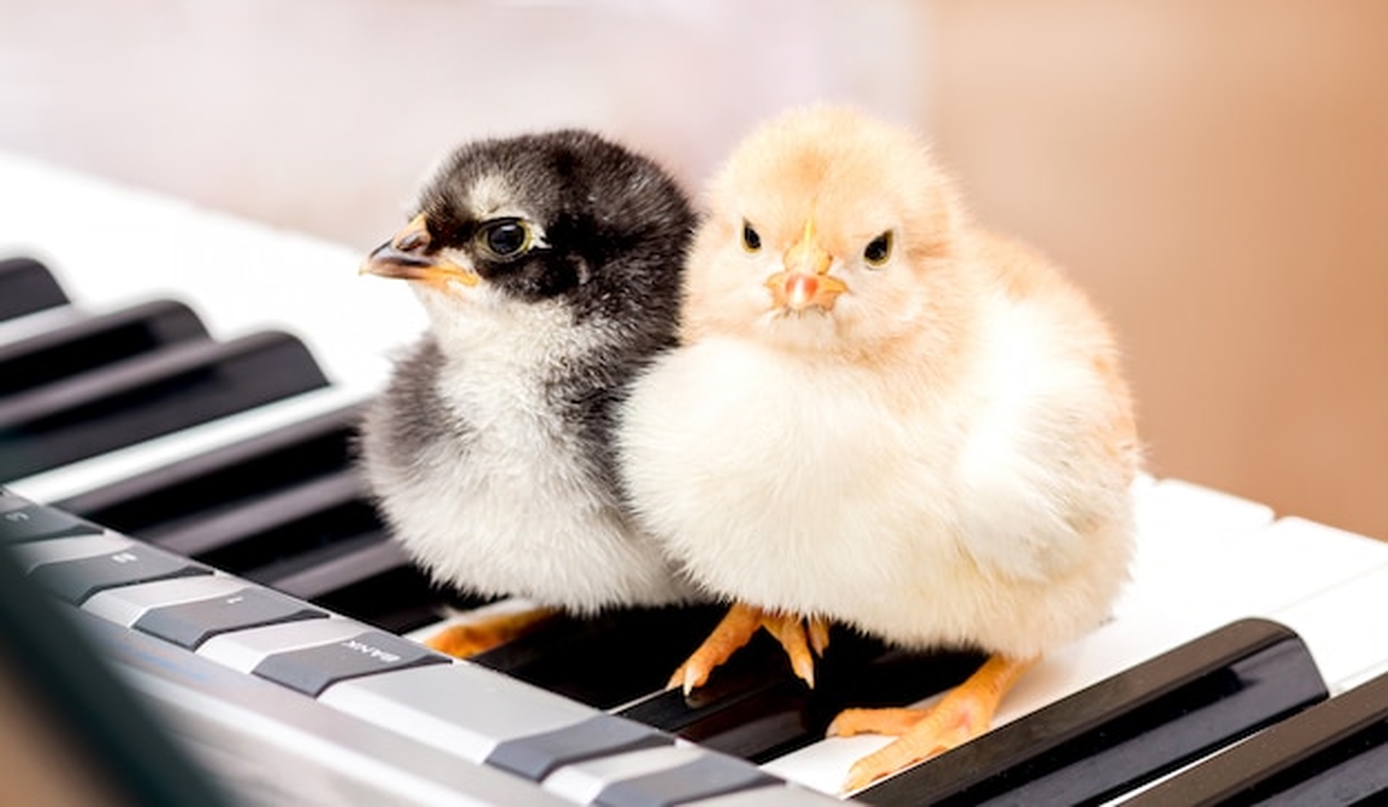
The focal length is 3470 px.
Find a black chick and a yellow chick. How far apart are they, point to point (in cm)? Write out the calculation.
Black chick: pixel (528, 375), depth: about 50.2 cm
Yellow chick: pixel (881, 426), depth: about 47.5 cm
Difference in the image plane: about 5.0 cm
Depth difference = 50.2 - 47.5 = 2.7 cm
Distance = sqrt(difference in the image plane^2 + depth difference^2) = sqrt(5.0^2 + 2.7^2) = 5.7 cm
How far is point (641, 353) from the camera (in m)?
0.501
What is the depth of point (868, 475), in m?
0.474
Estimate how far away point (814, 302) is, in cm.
46.6
